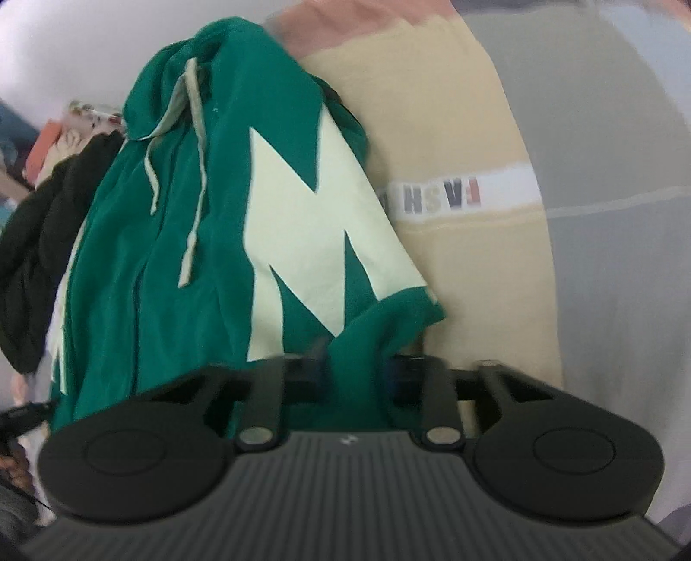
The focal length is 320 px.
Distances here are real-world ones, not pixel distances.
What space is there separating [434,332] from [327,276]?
0.192 feet

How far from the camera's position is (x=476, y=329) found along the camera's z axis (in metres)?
0.142

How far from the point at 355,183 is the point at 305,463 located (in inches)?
5.35

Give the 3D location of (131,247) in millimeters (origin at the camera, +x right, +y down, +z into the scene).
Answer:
(-238, -19, 290)

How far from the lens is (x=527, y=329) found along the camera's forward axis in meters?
0.130

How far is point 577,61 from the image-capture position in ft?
0.545

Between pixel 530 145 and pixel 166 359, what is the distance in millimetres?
287

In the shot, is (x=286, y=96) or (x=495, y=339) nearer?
(x=495, y=339)

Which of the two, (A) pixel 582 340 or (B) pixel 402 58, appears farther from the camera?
(B) pixel 402 58

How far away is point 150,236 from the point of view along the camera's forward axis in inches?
11.30

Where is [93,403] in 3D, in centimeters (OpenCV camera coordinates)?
(-26.0, 14.1, 22.4)

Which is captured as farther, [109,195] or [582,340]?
[109,195]

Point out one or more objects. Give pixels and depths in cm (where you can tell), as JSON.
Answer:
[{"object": "bedspread", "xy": [496, 129], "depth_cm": 17.6}, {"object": "hoodie", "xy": [194, 281], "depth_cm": 22.0}, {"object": "jacket", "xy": [30, 258]}]

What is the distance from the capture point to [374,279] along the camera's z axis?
0.140 metres

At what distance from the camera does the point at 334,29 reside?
29.2cm

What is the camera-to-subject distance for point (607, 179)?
13.3cm

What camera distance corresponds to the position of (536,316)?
5.12 inches

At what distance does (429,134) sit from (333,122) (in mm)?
65
